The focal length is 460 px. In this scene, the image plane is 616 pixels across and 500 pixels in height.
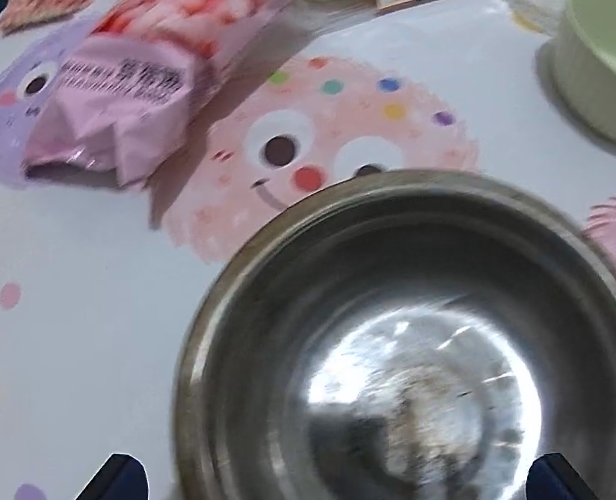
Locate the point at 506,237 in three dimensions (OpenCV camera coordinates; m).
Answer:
(0.088, -0.008, 0.193)

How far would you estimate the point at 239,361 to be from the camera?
0.627 feet

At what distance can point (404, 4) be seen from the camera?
0.307m

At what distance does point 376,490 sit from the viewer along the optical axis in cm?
18.8

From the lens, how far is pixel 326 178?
260 mm

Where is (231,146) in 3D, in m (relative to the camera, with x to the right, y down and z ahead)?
(-0.046, -0.063, 0.273)

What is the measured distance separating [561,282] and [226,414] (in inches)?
6.50

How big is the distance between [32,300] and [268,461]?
0.173 m

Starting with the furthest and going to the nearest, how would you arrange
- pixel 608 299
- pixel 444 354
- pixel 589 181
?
1. pixel 589 181
2. pixel 444 354
3. pixel 608 299

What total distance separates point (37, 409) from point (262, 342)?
0.468ft

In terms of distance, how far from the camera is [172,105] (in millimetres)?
213

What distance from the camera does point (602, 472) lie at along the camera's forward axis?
0.168 metres

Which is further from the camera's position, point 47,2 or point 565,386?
point 47,2

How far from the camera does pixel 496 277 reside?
207 mm

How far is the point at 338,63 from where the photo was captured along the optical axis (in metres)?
0.298

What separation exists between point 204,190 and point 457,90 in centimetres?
17.5

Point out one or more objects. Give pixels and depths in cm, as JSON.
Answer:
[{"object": "large steel bowl", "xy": [418, 415], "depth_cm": 20.4}, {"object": "pink snack bag", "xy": [179, 56], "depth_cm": 21.3}]

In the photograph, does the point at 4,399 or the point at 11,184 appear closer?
the point at 4,399
